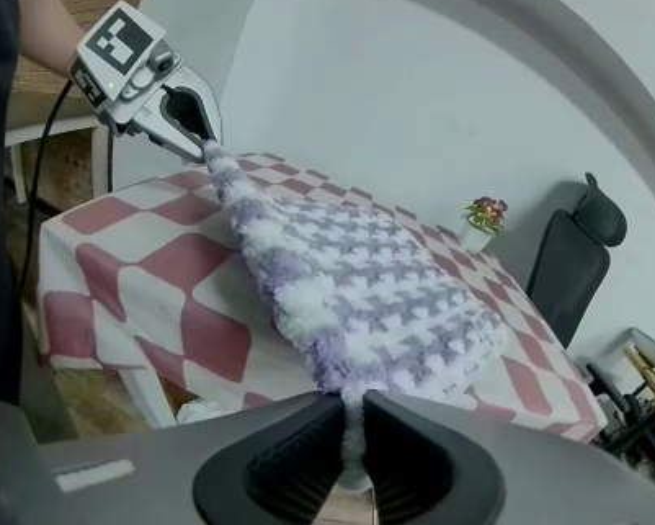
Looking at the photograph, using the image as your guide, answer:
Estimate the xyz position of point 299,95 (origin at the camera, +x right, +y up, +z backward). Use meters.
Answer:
(-0.092, 0.500, -0.668)

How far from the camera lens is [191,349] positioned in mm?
196

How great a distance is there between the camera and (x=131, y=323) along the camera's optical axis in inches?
7.78

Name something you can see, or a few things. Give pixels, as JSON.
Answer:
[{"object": "towel", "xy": [360, 285]}]

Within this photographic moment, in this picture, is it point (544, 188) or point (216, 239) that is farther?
point (544, 188)

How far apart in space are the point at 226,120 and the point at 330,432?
0.726m

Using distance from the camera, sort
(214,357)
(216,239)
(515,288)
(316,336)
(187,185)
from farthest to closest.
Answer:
(515,288), (187,185), (216,239), (214,357), (316,336)

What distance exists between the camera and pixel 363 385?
9.9 cm

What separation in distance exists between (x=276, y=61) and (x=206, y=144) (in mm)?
579

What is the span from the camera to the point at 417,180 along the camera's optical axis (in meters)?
0.719

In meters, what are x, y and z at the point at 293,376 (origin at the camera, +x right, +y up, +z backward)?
(-0.029, -0.093, -0.191)

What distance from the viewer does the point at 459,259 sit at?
524mm

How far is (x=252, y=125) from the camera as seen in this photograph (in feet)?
2.358

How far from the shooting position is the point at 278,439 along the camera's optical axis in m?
0.063

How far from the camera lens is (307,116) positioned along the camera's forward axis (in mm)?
694

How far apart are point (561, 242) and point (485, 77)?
1.755 ft

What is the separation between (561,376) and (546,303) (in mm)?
475

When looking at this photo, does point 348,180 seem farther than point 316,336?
Yes
